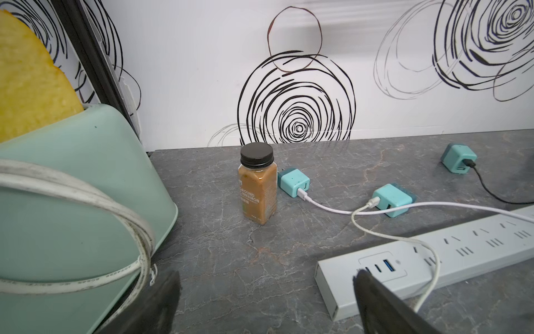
The teal charger plug at <293, 180> lies to the gripper's right.
Aligning the TCP with the white power strip requires a shift to the right.
Counting only the direction the gripper points, the teal charger plug at <293, 180> is ahead of the jaw tips by 0.214 metres.
The along-axis distance from the fingertips to the white power strip works out to 0.085 metres.
